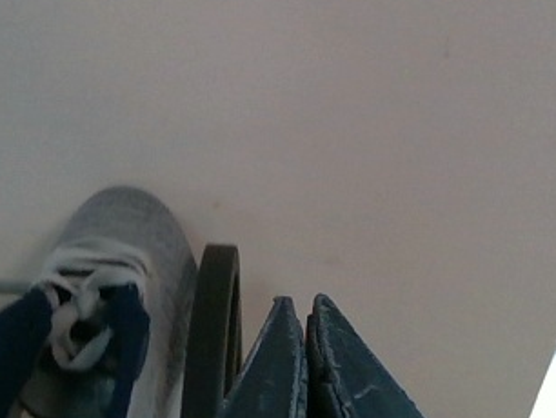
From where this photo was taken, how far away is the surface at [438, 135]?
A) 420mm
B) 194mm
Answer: A
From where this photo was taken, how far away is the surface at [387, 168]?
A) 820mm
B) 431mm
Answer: B
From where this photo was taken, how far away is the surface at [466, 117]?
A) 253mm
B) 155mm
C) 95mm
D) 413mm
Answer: D
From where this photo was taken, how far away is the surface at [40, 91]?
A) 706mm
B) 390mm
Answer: B
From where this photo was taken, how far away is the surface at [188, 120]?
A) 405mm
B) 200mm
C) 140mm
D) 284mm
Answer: A
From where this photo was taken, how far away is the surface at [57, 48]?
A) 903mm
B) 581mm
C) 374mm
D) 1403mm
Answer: C
